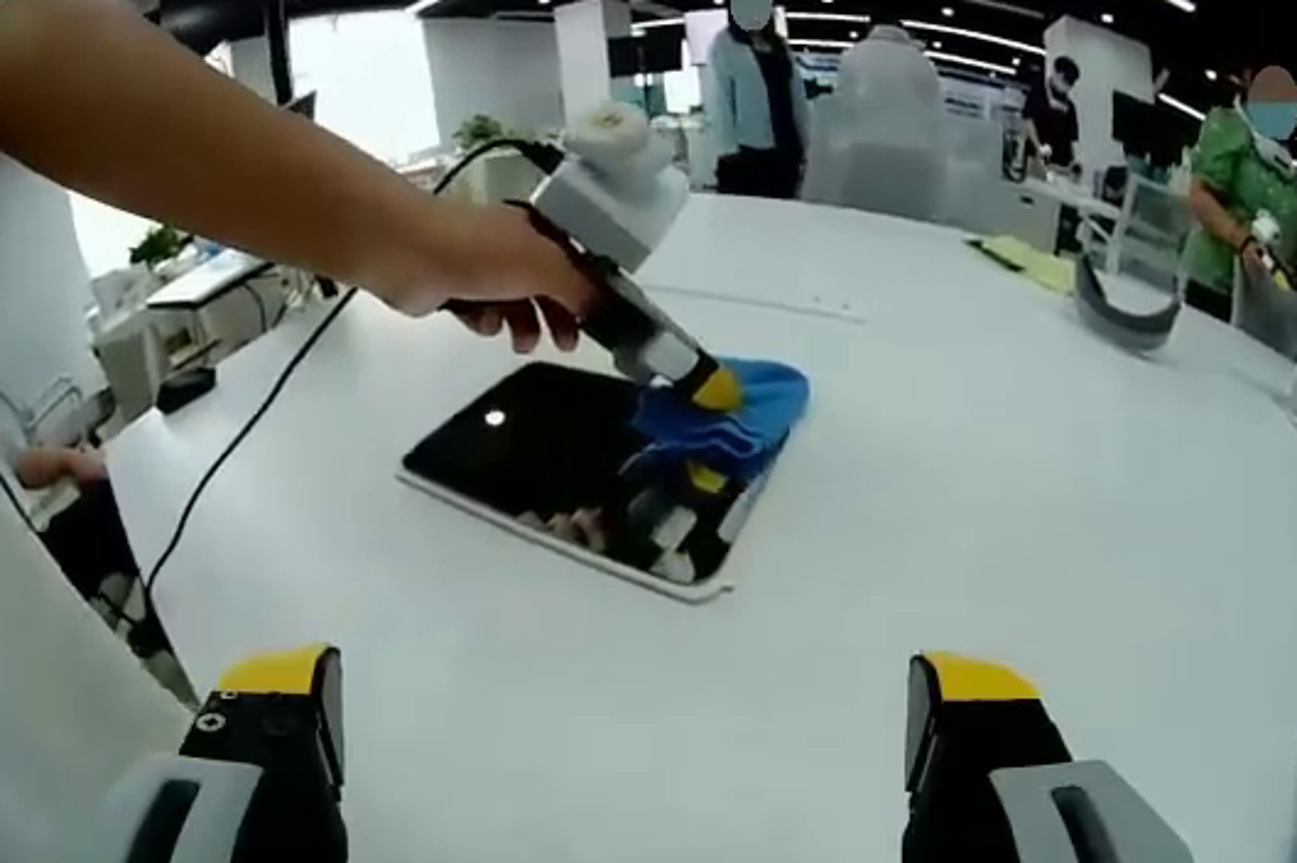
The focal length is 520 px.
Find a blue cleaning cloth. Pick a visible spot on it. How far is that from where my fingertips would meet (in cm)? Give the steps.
Where the fingertips would meet: pixel (645, 639), depth ~ 12.8 cm
Blue cleaning cloth: pixel (736, 444), depth ~ 29.4 cm
Ahead = object depth - fingertip depth = 29.4 - 12.8 = 16.6 cm
Right of the fingertips ~ 6.7 cm
Down from the fingertips ~ -4.6 cm
Distance = sqrt(ahead**2 + right**2 + down**2) = sqrt(16.6**2 + 6.7**2 + (-4.6)**2) = 18.5 cm
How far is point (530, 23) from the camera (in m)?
4.89
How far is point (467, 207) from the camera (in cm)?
22.0
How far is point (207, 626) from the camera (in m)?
0.23
